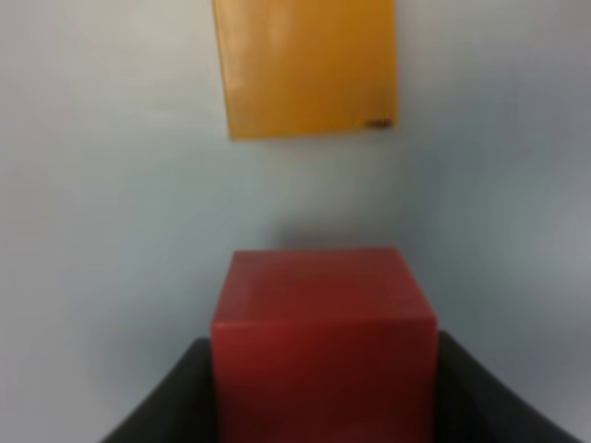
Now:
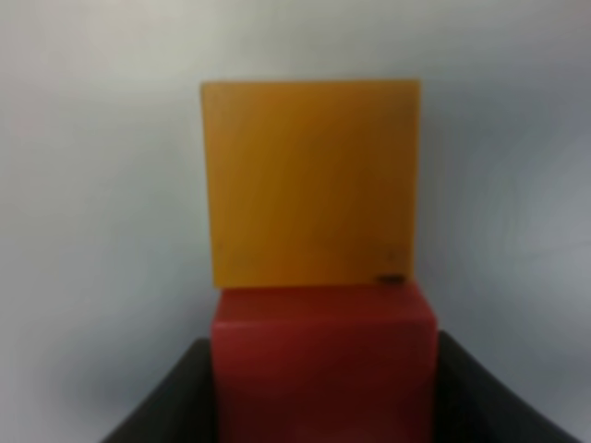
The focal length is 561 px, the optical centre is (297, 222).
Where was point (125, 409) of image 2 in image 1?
on the gripper
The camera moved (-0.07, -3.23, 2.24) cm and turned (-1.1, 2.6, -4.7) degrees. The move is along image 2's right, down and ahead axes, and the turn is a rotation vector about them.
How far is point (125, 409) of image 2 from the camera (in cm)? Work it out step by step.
Match in image 1: it moves with the camera, so can't triangulate
Depth ~ 10.6 cm
